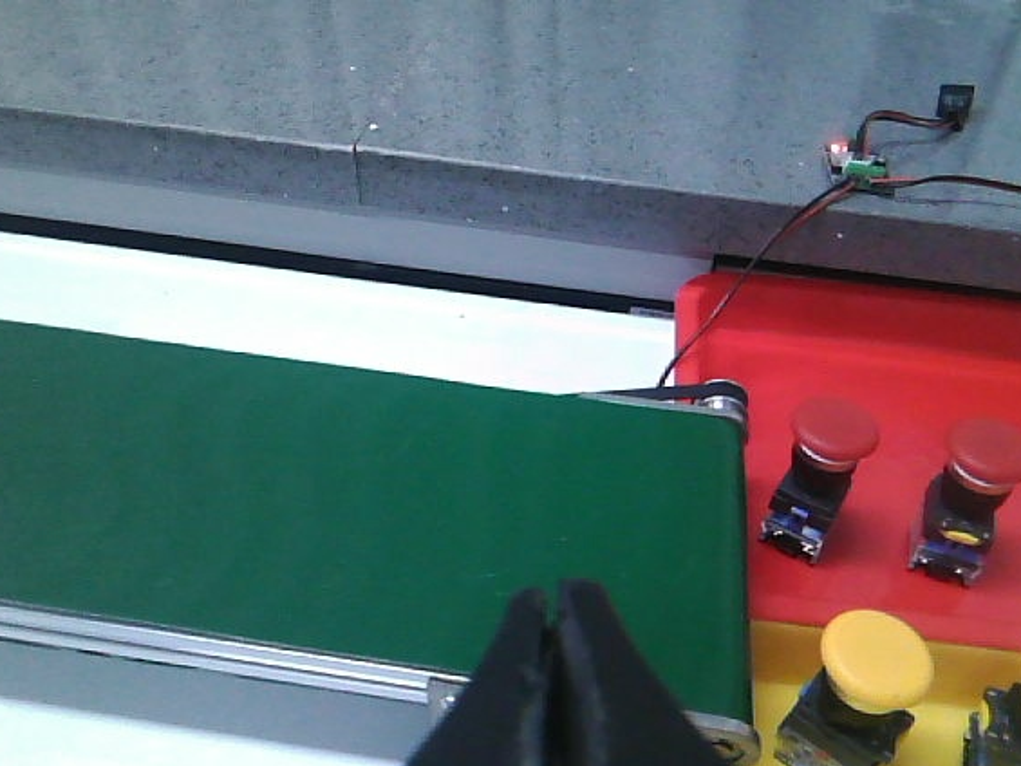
Operator: For a grab at the centre of this view, which way should the robot correct to get the red tray located at (x=933, y=360), right or left?
Robot: right
Operator: Pulling the yellow button located at (x=880, y=667) to centre it in the picture: is the trailing edge its left or right side?
Robot: right
Operator: Sorting detections by x descending, would the red tray located at (x=933, y=360) come after or before an object sitting exactly at the image centre?
Robot: before
